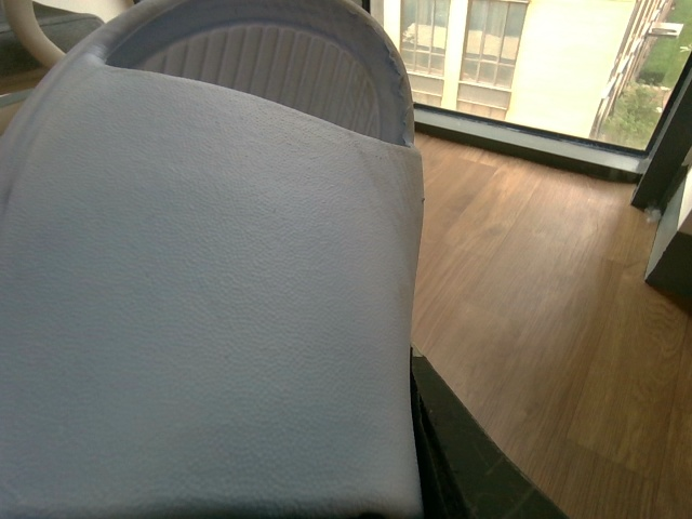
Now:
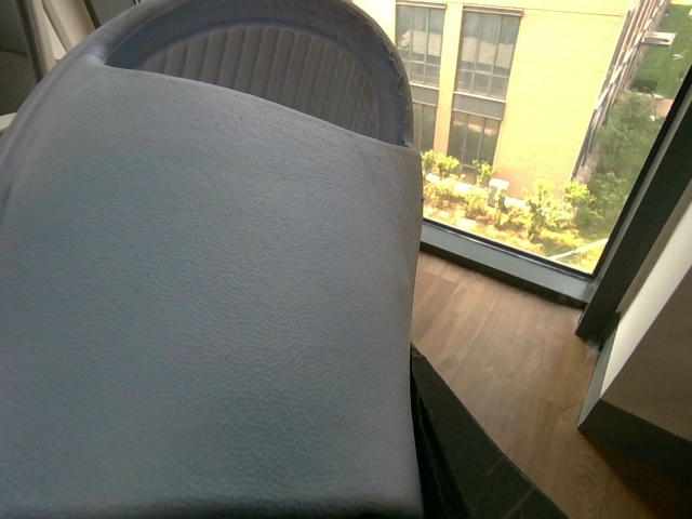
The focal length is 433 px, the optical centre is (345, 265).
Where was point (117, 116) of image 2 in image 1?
moved
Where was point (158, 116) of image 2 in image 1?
moved
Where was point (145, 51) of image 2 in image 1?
on the gripper
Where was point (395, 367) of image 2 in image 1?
on the gripper
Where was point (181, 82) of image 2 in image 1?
on the gripper
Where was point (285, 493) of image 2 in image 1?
on the gripper
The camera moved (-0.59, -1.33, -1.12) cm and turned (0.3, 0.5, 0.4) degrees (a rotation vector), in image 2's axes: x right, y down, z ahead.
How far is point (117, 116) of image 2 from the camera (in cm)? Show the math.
Match in image 1: it moved, so can't triangulate
Depth ≈ 6.8 cm
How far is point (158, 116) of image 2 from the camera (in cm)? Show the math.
Match in image 1: it moved, so can't triangulate
Depth ≈ 6.7 cm
